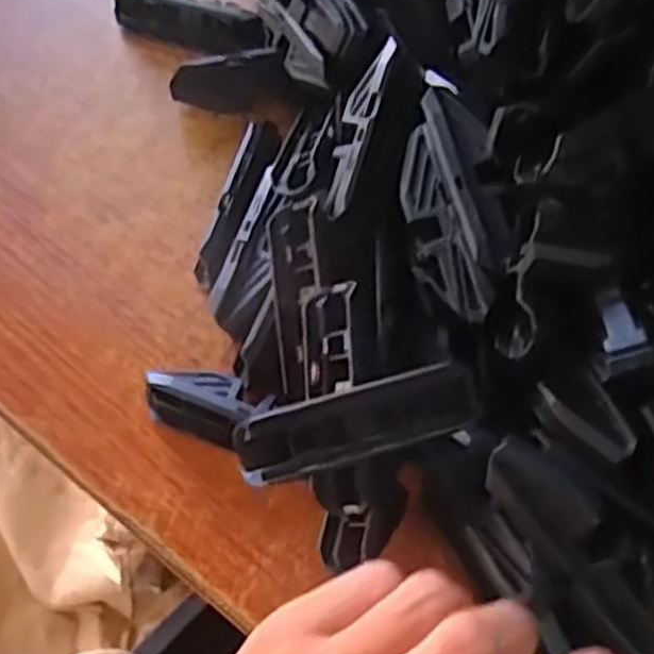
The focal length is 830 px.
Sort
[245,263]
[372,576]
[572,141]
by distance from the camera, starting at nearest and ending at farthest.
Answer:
[372,576]
[572,141]
[245,263]

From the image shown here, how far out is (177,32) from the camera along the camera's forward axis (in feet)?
1.260

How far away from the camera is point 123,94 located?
376mm

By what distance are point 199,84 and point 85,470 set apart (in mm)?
167

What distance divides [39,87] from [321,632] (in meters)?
0.281

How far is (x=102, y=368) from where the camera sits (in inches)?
12.43

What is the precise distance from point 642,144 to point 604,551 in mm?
128

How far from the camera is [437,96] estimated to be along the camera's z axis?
0.289 metres

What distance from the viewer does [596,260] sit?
24.7cm

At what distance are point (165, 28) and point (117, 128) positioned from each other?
56mm

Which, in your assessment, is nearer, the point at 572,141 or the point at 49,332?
the point at 572,141

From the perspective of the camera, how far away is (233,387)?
29.5 centimetres

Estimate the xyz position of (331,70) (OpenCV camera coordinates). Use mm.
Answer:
(2, -99, 322)

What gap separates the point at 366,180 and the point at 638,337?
4.45 inches

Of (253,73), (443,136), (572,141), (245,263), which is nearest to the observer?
(572,141)

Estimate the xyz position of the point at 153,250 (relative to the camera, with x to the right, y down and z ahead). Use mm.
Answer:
(-70, -31, 339)

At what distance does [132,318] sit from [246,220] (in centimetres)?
5.9

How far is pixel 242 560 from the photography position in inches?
11.07

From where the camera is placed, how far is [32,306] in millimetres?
328

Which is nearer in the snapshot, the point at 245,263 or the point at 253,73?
the point at 245,263

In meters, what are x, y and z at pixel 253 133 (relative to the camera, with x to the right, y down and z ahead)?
(-0.029, -0.078, 0.336)

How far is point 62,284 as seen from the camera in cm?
33.3
